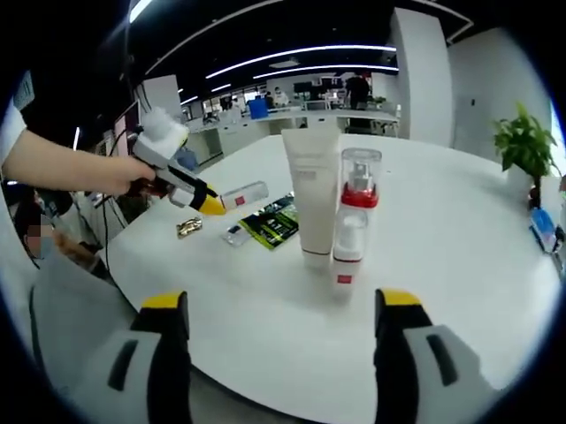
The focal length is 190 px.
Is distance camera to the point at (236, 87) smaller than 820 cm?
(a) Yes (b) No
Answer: (a)
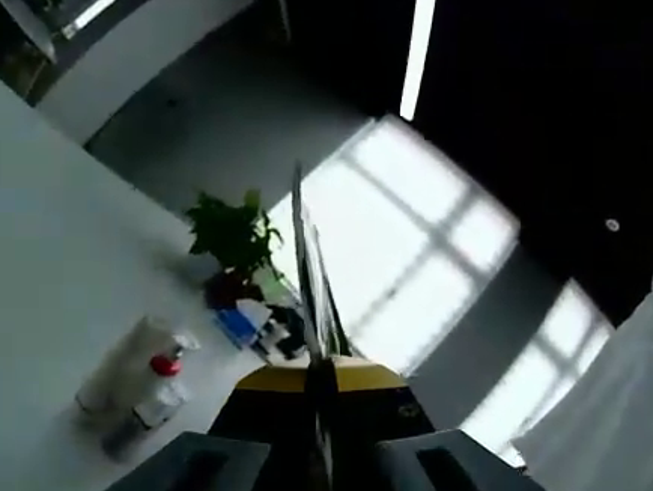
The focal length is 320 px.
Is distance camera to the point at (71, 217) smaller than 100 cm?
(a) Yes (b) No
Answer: (a)
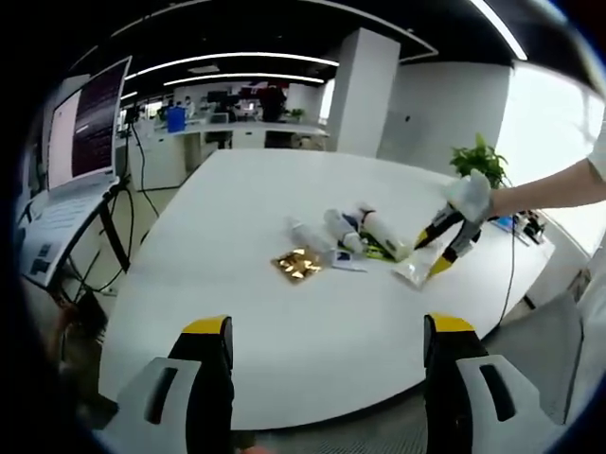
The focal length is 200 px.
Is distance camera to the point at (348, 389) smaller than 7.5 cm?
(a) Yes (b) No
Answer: (b)
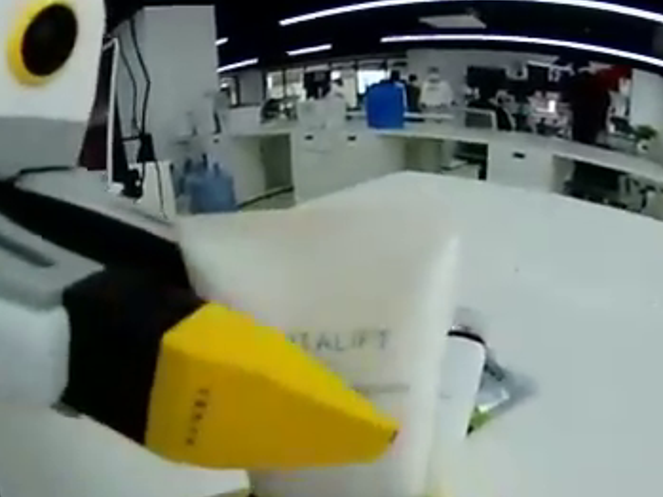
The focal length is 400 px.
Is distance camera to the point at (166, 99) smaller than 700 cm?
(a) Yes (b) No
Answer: (a)
